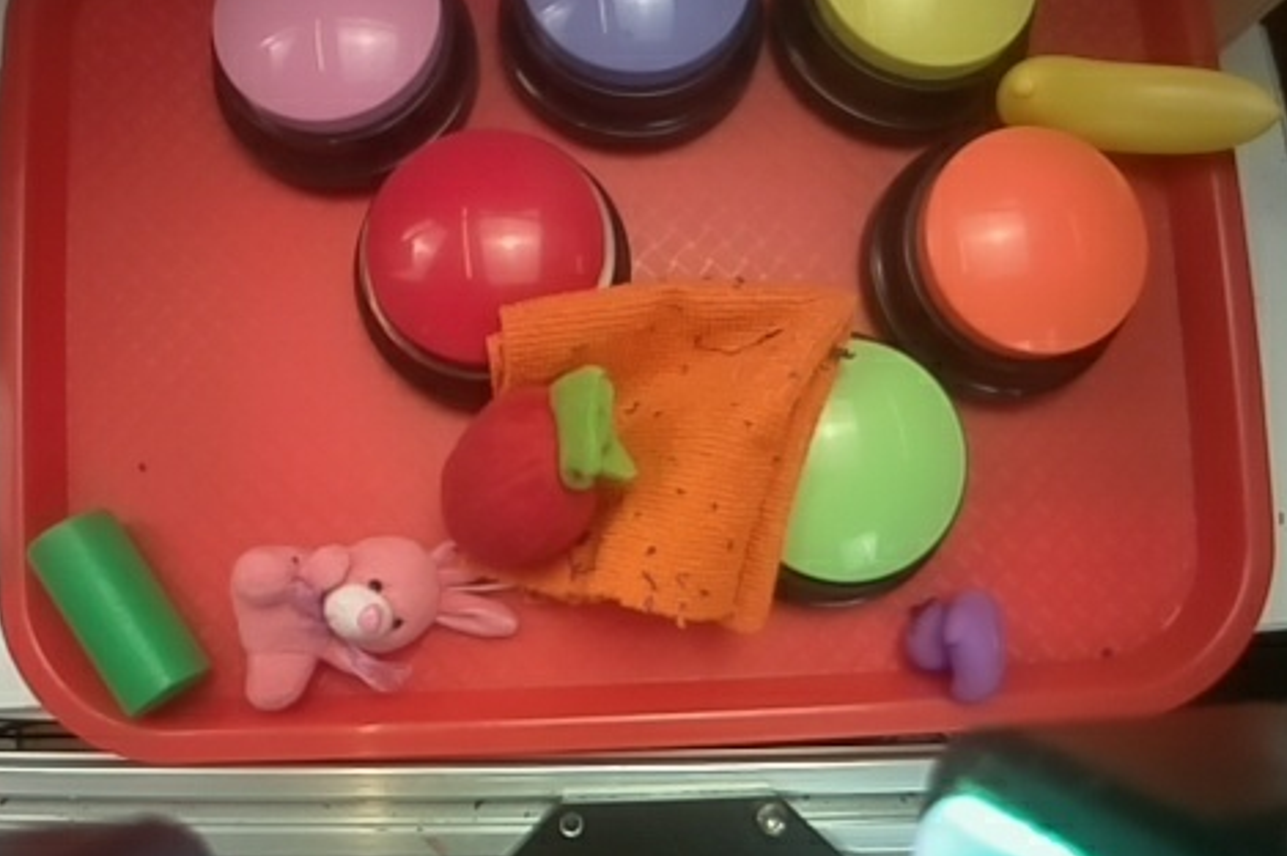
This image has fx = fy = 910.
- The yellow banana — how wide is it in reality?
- 0.027 metres.
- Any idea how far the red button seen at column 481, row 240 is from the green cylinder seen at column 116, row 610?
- 0.149 metres.
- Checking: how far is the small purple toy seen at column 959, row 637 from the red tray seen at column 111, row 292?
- 0.286 metres.
